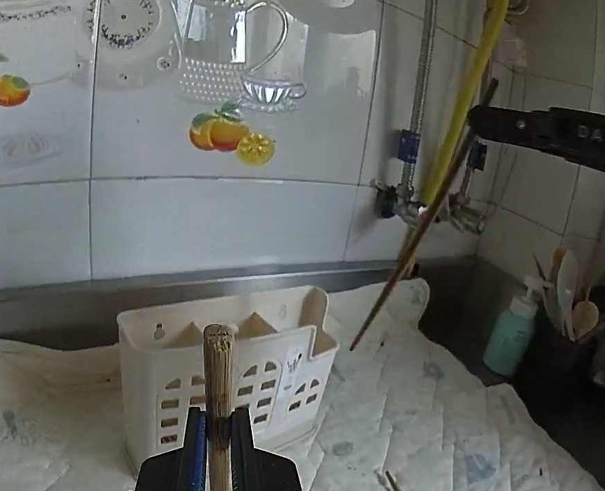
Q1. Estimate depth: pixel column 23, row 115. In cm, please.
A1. 31.7 cm.

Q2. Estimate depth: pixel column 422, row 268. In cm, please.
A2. 65.6 cm.

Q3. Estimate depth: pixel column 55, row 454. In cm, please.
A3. 30.0 cm.

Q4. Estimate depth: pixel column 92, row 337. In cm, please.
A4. 40.0 cm.

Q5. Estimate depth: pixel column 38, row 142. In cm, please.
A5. 33.4 cm.

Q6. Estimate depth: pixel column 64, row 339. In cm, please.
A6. 38.2 cm.

